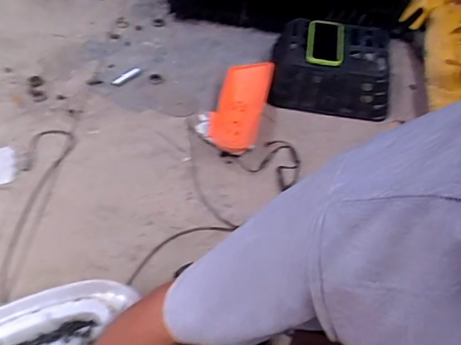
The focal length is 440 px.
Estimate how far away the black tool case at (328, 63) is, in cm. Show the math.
Edges: (274, 69), (389, 69)
Actual span: about 29.8 cm
Span in the image = 389 - 274 = 115 px
Distance = focal length * actual span / span in the image = 440 * 29.8 / 115 = 114.0 cm
